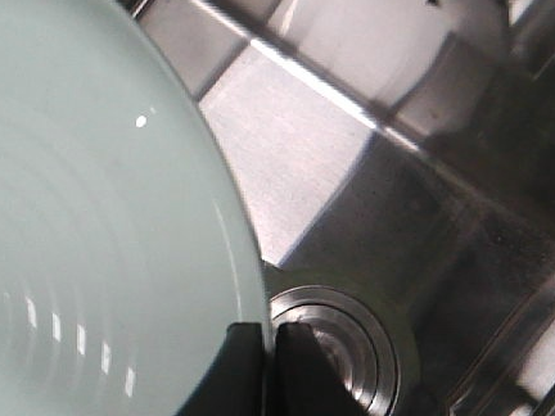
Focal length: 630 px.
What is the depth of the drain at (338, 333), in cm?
41.1
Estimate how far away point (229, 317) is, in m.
0.142
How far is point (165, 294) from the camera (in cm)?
14.8
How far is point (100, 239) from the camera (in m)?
0.152
